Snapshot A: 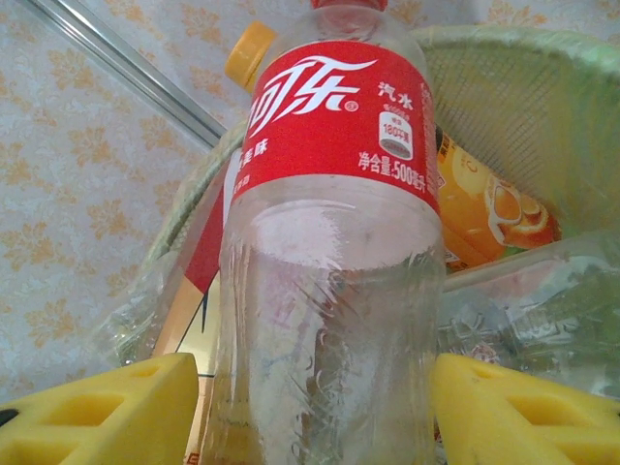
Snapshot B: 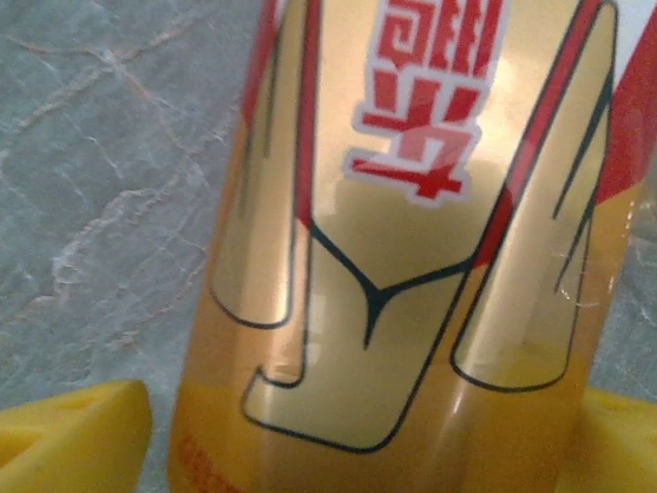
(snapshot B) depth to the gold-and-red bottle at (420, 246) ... 5.6 cm
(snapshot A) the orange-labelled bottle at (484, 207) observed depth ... 19.3 cm
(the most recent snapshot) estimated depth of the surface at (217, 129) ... 13.0 cm
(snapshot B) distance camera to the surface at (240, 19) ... 13.0 cm
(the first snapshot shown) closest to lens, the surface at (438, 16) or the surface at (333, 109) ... the surface at (333, 109)
